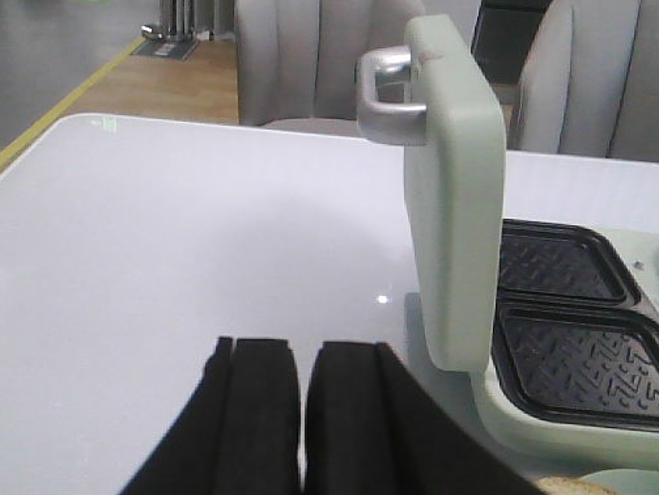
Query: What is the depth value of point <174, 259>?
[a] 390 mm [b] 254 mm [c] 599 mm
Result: c
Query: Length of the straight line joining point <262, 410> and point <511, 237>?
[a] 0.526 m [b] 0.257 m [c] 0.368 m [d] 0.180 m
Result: a
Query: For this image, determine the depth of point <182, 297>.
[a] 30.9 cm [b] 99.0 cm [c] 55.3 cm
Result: c
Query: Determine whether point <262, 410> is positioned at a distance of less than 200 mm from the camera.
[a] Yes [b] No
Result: a
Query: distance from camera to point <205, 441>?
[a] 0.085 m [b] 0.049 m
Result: a
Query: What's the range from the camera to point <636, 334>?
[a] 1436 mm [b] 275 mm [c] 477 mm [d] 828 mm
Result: c
